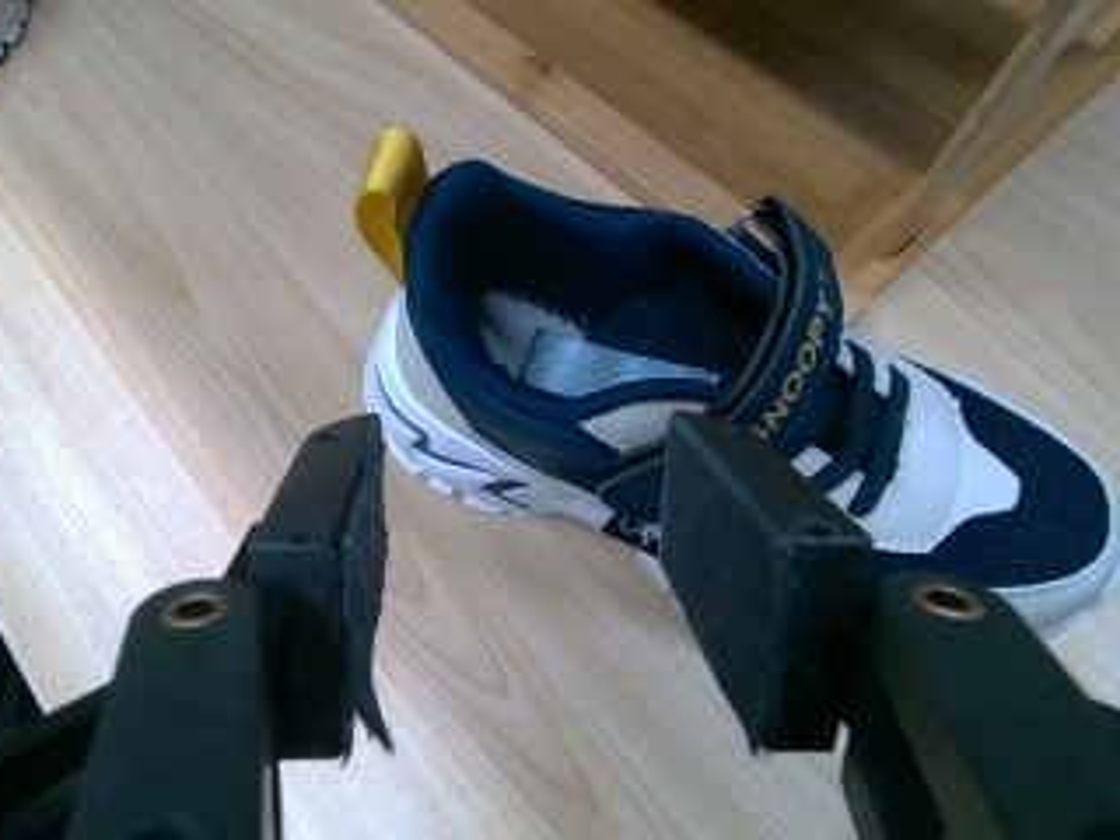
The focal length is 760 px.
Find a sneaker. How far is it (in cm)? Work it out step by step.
Location: (586, 320)
Edges: (387, 313), (1067, 446)
Apparent size = √((1067 − 387)² + (446 − 313)²) = 693 px
Physical size ≈ 19.0 cm
Depth = focal length × physical size ÷ apparent size = 760 × 19.0 ÷ 693 = 20.8 cm
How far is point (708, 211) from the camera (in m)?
0.28
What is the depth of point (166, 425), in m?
0.28
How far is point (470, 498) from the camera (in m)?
0.26
